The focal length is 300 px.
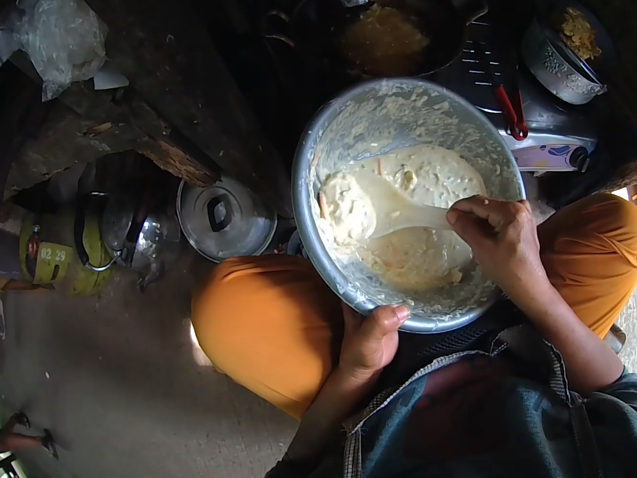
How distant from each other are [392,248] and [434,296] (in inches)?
2.55

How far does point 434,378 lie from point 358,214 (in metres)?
0.18

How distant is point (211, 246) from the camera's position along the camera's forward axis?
0.64 m

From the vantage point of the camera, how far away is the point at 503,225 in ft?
0.67

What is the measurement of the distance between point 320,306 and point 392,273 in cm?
8.1

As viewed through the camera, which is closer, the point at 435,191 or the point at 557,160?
the point at 435,191

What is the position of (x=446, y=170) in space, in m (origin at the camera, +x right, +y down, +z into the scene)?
(0.145, -0.079, 0.312)

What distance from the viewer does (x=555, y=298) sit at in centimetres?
18.7

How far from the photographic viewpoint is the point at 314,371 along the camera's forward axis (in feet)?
0.88

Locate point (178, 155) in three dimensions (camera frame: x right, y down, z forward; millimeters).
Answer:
(-150, -86, 280)

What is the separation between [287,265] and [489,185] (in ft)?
0.80

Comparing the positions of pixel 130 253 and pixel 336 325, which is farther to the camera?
pixel 130 253

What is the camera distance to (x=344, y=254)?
0.28m

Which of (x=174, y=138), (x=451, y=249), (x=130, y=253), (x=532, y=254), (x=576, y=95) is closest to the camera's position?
(x=532, y=254)

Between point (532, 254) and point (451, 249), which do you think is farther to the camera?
point (451, 249)

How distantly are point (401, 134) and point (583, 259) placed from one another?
0.851 ft

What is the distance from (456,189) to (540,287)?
0.15 m

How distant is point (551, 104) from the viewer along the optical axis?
419 mm

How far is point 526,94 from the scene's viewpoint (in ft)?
1.39

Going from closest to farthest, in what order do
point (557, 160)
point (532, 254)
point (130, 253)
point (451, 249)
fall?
1. point (532, 254)
2. point (451, 249)
3. point (557, 160)
4. point (130, 253)

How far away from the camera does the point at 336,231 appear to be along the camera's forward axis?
0.27m

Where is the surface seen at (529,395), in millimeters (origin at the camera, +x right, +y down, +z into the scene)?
(166, 131, 173)

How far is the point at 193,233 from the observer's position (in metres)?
0.63
